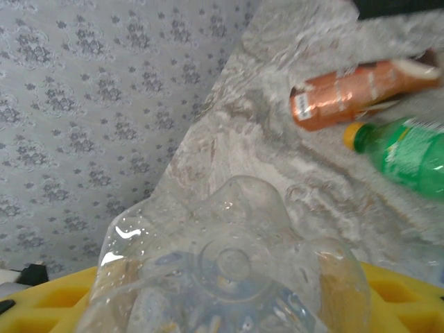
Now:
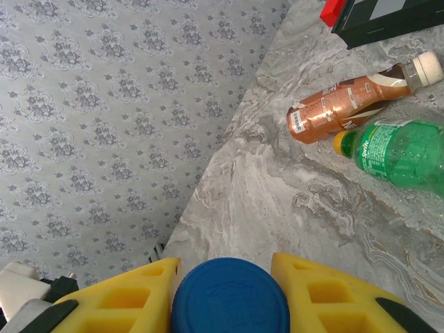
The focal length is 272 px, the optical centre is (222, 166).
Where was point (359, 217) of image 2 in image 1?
[367, 221]
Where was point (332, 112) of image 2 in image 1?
[347, 100]
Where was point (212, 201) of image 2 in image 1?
[189, 181]
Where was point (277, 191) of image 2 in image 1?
[267, 179]
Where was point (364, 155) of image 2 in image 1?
[389, 159]
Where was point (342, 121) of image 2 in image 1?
[356, 112]
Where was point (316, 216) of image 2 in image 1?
[315, 214]
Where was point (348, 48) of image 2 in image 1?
[359, 19]
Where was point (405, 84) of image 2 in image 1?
[436, 76]
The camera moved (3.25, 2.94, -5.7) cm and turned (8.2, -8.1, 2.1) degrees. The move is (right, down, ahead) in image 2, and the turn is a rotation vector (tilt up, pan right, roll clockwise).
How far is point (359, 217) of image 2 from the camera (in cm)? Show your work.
Match in image 1: (367, 221)
Lens distortion: small
Without the rotation = (367, 221) rotated by (-8.2, 8.1, -2.1) degrees = (432, 264)
Disparity in x = 432 - 359 = 73 px
Pixels from centre = 432 - 222 = 210 px
Depth = (focal length · move right - pixels from centre · move ahead) / disparity = (272 · 3.25 - 210 · (-5.7)) / 73 = (884 - (-1197)) / 73 = 2081 / 73 = 28.5 cm
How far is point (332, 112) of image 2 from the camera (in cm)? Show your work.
Match in image 1: (347, 100)
Lens distortion: small
Without the rotation = (347, 100) rotated by (-8.2, 8.1, -2.1) degrees = (391, 131)
Disparity in x = 391 - 332 = 59 px
Pixels from centre = 391 - 222 = 169 px
Depth = (focal length · move right - pixels from centre · move ahead) / disparity = (272 · 3.25 - 169 · (-5.7)) / 59 = (884 - (-963.3)) / 59 = 1847.3 / 59 = 31.3 cm
